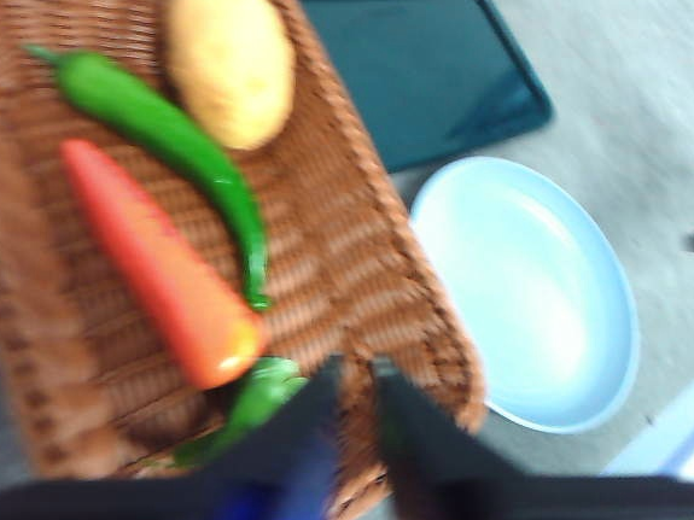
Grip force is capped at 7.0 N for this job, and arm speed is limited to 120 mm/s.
What depth would a depth sensor at the camera report for the basket @ (409, 321)?
Answer:
11.7 inches or so.
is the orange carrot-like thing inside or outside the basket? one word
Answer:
Inside
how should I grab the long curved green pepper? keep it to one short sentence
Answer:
Pinch it gently across the middle of its thick part, avoiding the thin curved tip.
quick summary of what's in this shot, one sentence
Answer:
A brown wicker basket holding a long green pepper, an orange carrot-like item, a yellow potato-like item and another green item, with a pale blue dish and a dark teal flat object beside it.
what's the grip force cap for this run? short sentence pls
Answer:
The grip force cap is 7.0 N.
